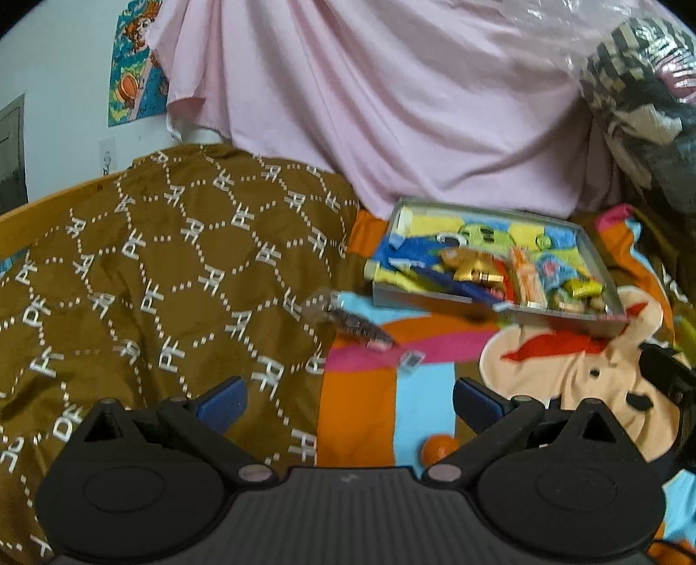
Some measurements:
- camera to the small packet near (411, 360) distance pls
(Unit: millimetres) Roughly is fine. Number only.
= 331
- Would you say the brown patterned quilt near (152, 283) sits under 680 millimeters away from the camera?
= yep
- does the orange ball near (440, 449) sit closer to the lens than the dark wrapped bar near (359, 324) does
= yep
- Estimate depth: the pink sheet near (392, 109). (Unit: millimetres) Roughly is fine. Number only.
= 518
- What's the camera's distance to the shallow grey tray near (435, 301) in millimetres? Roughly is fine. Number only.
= 376
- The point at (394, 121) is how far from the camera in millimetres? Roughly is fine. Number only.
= 525
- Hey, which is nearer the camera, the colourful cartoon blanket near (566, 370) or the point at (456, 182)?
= colourful cartoon blanket near (566, 370)
